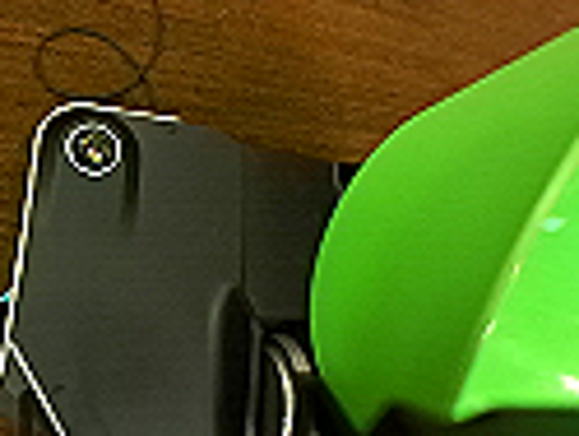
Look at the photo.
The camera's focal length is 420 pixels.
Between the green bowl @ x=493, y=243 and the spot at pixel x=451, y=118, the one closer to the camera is the green bowl @ x=493, y=243.
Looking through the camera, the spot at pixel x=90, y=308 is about 40.0 centimetres away.
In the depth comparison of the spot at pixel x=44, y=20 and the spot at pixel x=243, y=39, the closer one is the spot at pixel x=44, y=20.
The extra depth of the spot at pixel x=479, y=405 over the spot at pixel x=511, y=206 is 7.6 centimetres.
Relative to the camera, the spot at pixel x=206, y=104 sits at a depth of 77.1 centimetres.
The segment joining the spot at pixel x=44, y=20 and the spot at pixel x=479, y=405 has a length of 66.7 centimetres.
